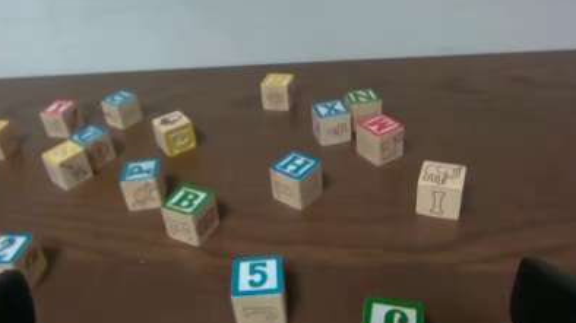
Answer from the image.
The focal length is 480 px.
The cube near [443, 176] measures 3 cm across.
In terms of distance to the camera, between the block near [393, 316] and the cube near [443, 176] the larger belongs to the cube.
